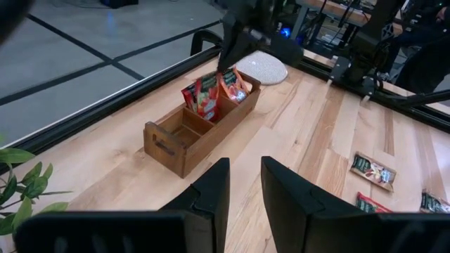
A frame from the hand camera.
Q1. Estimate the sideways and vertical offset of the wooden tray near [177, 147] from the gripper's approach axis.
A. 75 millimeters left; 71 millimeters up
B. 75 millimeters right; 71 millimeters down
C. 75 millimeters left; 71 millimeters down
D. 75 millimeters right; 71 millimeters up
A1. C

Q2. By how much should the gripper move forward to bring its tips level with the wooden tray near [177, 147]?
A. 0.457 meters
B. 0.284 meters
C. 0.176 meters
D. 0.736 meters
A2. C

